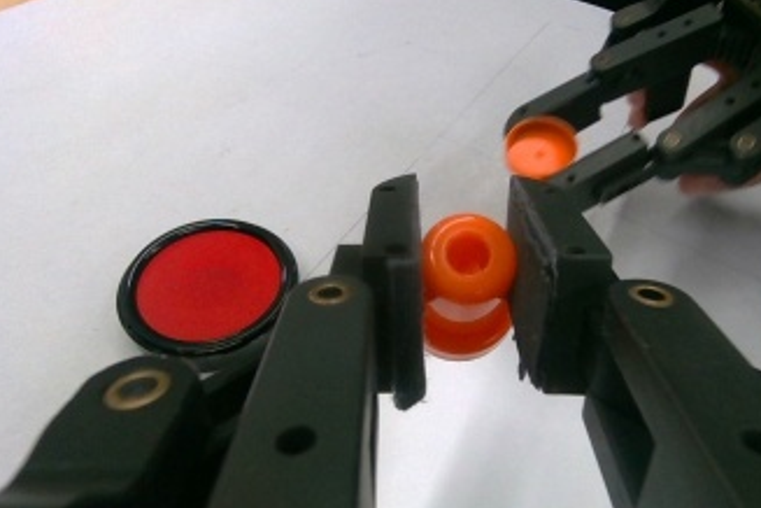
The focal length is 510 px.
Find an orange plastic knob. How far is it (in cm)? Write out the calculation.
Location: (538, 143)
Endpoints: (506, 147), (575, 147)
Apparent span = 575 - 506 = 69 px
Physical span ≈ 2.6 cm
Depth = focal length × physical span / apparent span = 510 × 2.6 / 69 = 19.2 cm
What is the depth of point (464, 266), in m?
0.104
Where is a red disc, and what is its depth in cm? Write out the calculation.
Location: (210, 283)
Endpoints: (142, 319), (273, 253)
Apparent span = √((273 - 142)² + (319 - 253)²) = 147 px
Physical span ≈ 5.5 cm
Depth = focal length × physical span / apparent span = 510 × 5.5 / 147 = 19.1 cm
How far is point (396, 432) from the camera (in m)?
0.185
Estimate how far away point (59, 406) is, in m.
0.177
